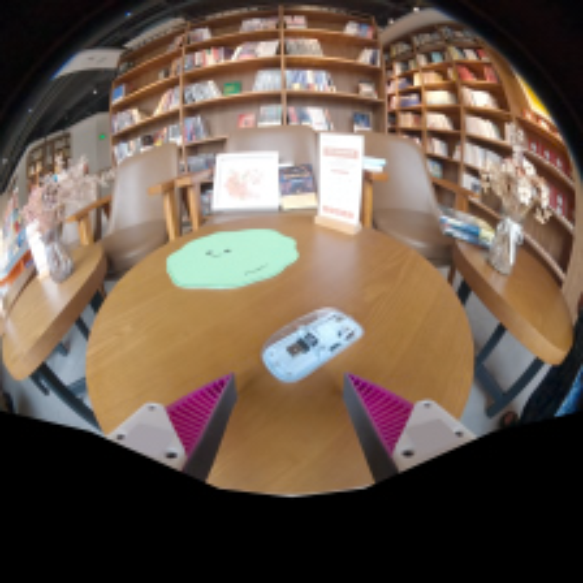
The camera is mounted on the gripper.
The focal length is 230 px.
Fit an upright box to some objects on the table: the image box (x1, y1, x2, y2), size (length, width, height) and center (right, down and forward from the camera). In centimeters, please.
transparent computer mouse: [263, 307, 364, 383]; [10.9, 6.2, 1.9]; [2.1, 5.2, 24.0] cm

